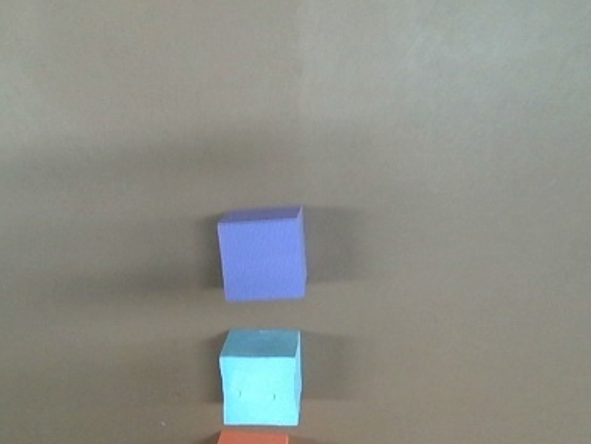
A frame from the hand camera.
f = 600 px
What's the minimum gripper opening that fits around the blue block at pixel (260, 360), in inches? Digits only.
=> 2.4
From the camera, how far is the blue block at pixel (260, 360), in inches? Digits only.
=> 18.7
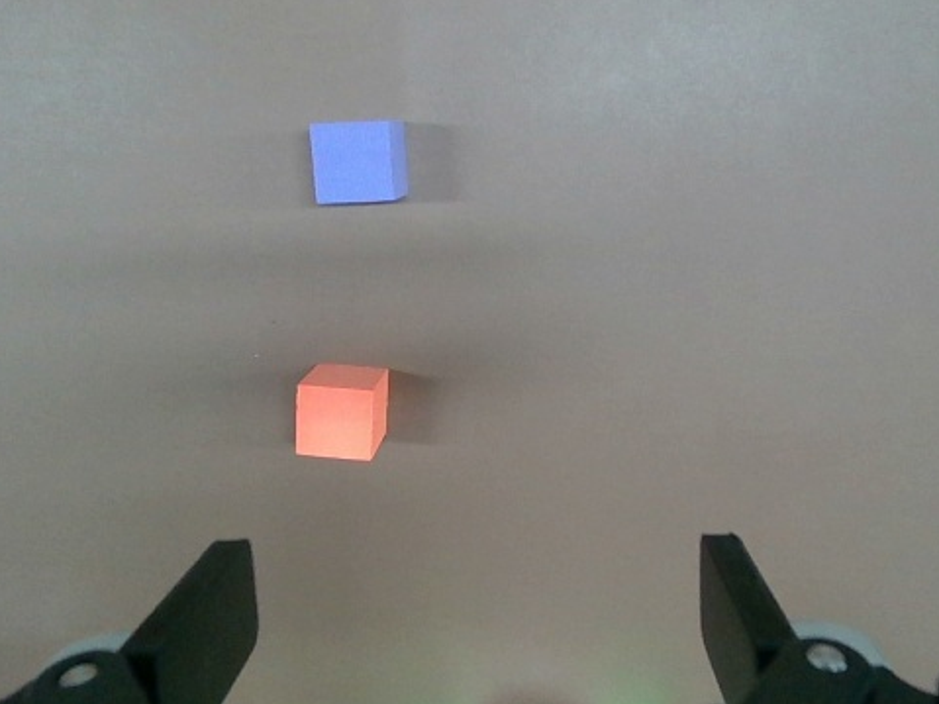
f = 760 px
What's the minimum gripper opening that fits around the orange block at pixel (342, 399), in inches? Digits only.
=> 2.8
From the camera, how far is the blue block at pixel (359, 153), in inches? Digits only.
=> 22.2
